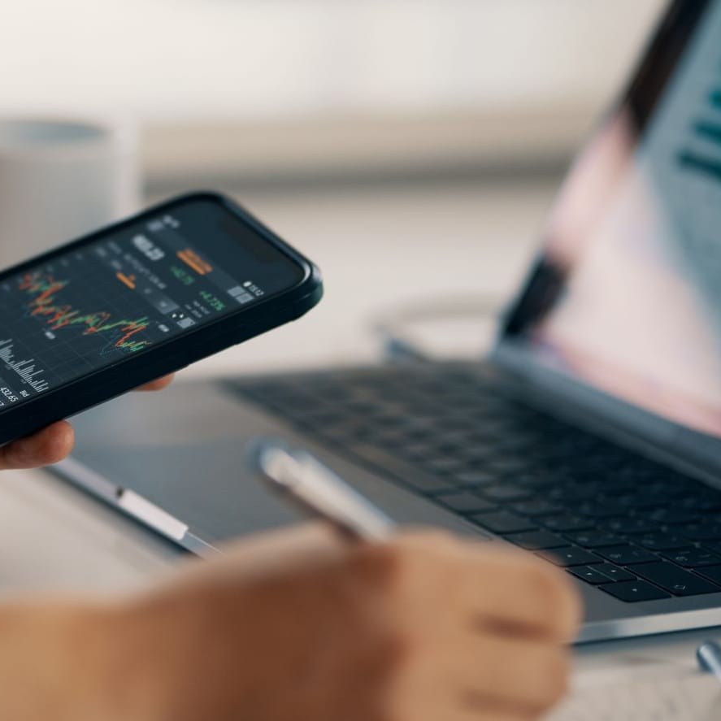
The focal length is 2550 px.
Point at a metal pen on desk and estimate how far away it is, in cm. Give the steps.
Position in the image: (319, 491)
Edge pixels: (252, 447), (390, 536)
Apparent size = sqrt((390 - 252)^2 + (536 - 447)^2) = 164 px
Actual size ≈ 4.0 cm
Distance from the camera = focal length * actual size / apparent size = 2550 * 4.0 / 164 = 62.2 cm
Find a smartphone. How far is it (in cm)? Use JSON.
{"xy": [71, 332], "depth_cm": 77.0}
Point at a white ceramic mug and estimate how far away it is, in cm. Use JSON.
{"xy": [2, 190], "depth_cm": 92.4}
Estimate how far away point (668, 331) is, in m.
0.89
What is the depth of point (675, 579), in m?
0.75
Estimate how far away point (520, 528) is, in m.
0.78
